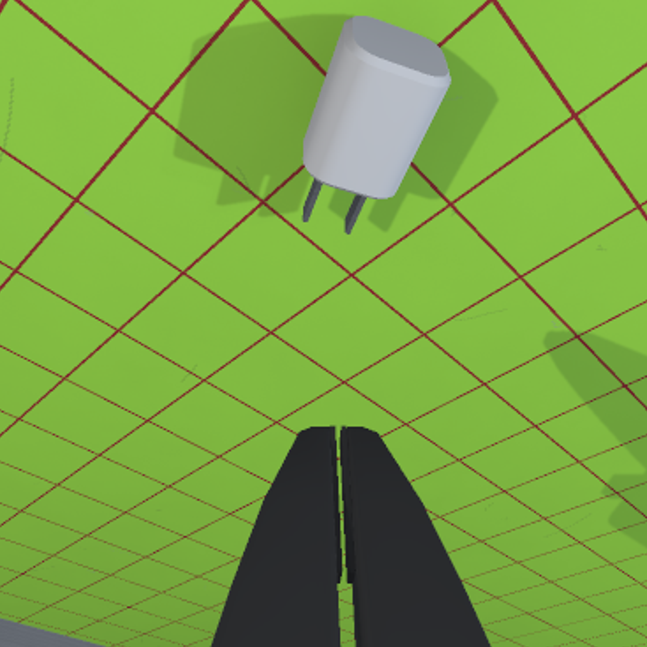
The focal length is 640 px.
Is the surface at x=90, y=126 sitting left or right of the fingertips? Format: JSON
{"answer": "left"}
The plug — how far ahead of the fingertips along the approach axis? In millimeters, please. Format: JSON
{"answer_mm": 69}
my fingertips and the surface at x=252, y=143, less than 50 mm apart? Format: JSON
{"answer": false}
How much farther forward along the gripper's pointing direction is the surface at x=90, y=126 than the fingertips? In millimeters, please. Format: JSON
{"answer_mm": 96}
